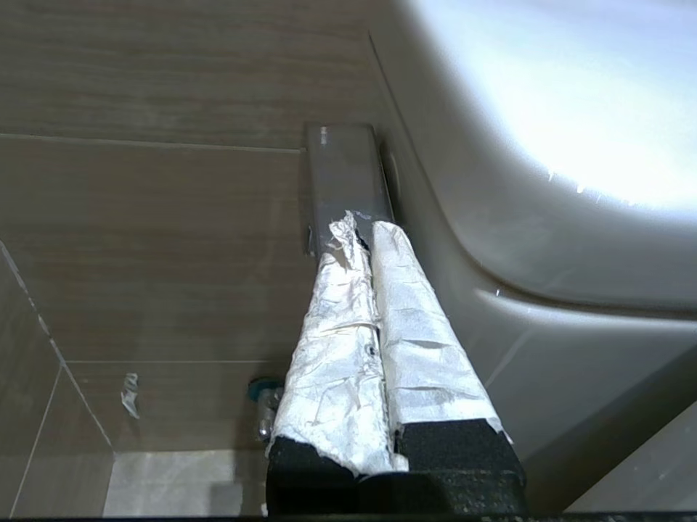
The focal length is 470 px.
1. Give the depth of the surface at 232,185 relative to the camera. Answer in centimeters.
around 38.5 centimeters
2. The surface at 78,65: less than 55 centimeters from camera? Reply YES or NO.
YES
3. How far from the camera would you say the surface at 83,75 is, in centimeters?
around 30.1 centimeters
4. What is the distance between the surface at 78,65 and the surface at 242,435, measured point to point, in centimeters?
around 62.3 centimeters
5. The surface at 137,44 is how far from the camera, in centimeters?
around 29.4 centimeters
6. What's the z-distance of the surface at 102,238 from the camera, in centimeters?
around 40.1 centimeters
